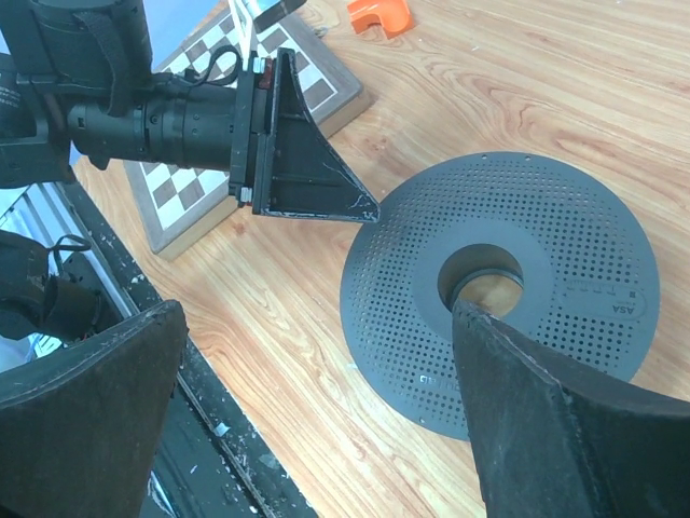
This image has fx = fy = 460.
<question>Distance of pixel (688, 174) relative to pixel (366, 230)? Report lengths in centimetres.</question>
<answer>23.9</answer>
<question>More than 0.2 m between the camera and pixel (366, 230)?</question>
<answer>yes</answer>
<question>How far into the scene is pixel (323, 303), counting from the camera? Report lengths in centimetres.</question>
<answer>42.1</answer>
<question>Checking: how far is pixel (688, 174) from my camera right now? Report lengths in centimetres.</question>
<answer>34.2</answer>
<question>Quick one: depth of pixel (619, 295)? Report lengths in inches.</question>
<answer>10.6</answer>
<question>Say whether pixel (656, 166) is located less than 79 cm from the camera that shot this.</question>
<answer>yes</answer>
